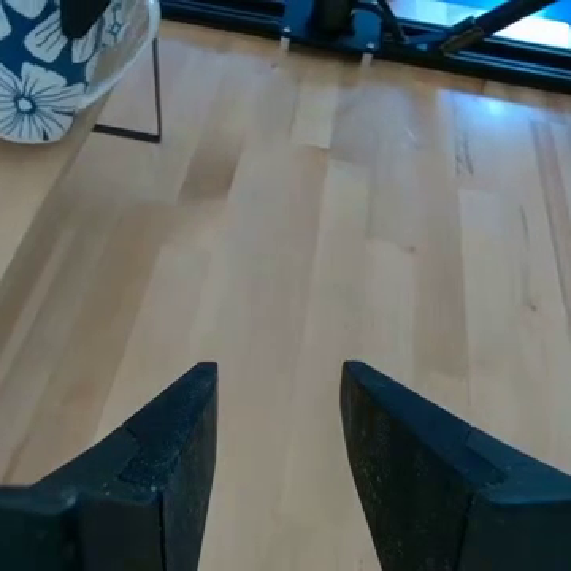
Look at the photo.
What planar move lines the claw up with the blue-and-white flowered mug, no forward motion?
left by 120 mm, up by 70 mm

